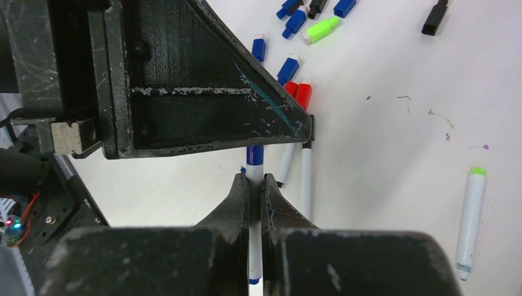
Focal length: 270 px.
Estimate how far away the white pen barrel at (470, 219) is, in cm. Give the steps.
True span ≈ 7.7 cm
Endpoints: (461, 279), (477, 174)
Apparent span = √((477 − 461)² + (279 − 174)²) = 106 px
Distance from the camera = focal length × true span / apparent span = 270 × 7.7 / 106 = 19.6 cm
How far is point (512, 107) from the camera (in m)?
0.21
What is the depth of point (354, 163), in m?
0.24
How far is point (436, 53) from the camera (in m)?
0.24
